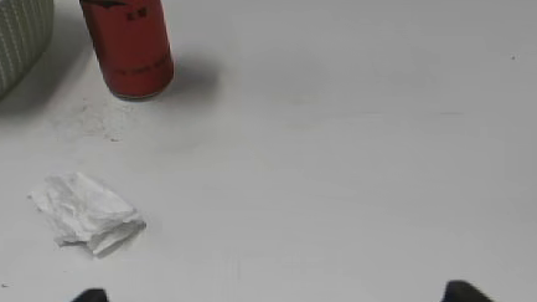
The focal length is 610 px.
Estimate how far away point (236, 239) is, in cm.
37.7
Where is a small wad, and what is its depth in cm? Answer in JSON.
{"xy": [86, 213], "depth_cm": 37.9}
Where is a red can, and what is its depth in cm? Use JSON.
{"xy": [122, 14], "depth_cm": 40.2}
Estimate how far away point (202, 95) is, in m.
0.459
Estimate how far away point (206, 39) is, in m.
0.500
